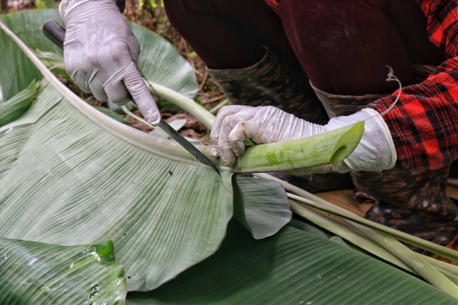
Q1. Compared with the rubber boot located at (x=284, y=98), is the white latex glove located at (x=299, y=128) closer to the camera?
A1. Yes

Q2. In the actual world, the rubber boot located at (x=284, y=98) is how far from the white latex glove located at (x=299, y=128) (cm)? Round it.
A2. 31cm

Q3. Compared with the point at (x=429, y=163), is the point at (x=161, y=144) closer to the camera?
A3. No

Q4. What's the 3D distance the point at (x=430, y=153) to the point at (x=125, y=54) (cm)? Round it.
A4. 36cm

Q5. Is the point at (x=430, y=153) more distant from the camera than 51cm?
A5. Yes

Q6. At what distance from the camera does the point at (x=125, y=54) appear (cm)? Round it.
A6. 79cm

